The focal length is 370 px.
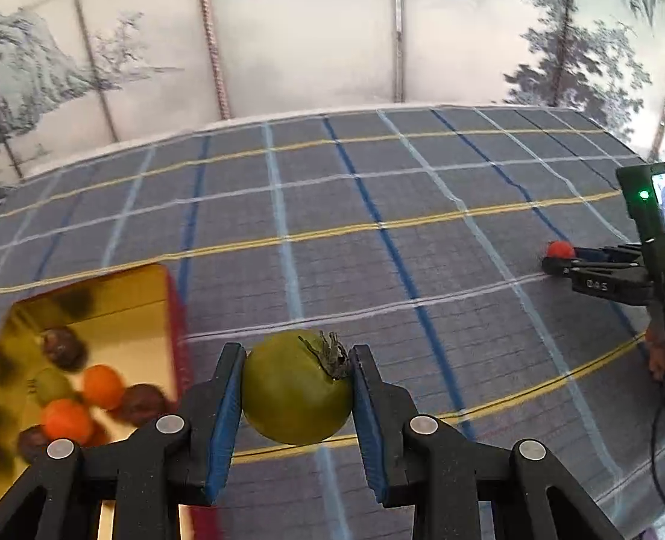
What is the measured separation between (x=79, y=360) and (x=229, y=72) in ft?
2.78

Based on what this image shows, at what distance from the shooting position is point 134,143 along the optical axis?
23.92 inches

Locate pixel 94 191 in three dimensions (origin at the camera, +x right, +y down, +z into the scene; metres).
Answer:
(-0.369, -0.122, 0.486)

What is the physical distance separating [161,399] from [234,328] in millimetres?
90

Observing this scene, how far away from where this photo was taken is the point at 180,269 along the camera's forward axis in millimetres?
356

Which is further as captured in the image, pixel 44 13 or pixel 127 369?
pixel 44 13

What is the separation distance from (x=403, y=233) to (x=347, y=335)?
14.2 cm

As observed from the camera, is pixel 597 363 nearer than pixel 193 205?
Yes

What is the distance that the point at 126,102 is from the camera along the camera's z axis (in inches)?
38.34

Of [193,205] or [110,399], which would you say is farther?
[193,205]

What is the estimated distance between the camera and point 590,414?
0.23 metres

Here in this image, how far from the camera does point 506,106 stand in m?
0.69

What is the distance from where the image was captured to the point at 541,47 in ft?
2.59

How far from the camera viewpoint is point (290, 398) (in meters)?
0.10

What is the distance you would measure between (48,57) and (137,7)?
0.41 meters

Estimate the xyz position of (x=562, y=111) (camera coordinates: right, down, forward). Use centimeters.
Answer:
(55.6, -36.2, 69.7)

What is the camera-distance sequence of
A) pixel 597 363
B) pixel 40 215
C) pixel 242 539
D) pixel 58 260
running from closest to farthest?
pixel 242 539 → pixel 597 363 → pixel 58 260 → pixel 40 215

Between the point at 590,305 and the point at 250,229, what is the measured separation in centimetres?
37.0

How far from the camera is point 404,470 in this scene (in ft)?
0.22

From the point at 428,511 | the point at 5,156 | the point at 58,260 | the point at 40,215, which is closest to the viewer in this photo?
the point at 428,511

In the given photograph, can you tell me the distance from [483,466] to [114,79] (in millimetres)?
1285

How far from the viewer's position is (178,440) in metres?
0.07

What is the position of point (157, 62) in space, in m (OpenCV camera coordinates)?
(-0.492, -0.600, 0.859)
